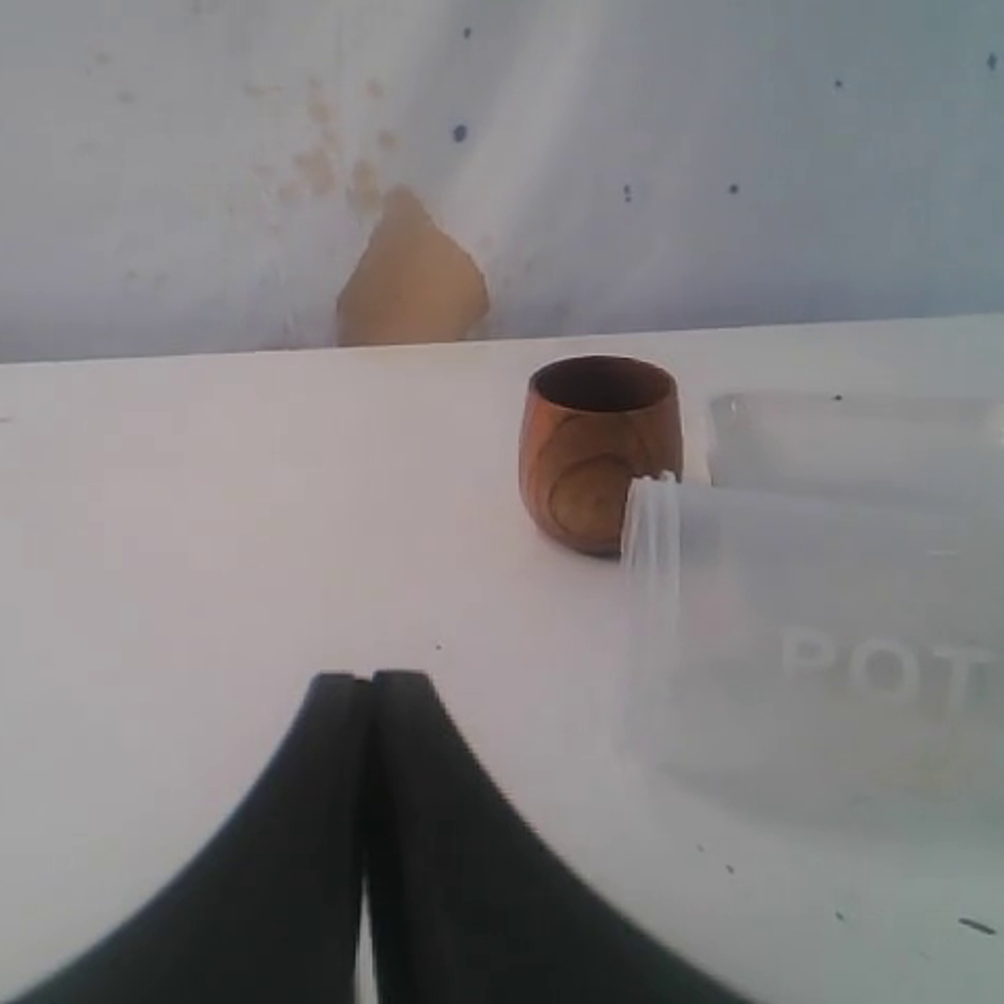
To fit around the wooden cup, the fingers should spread 61 millimeters.
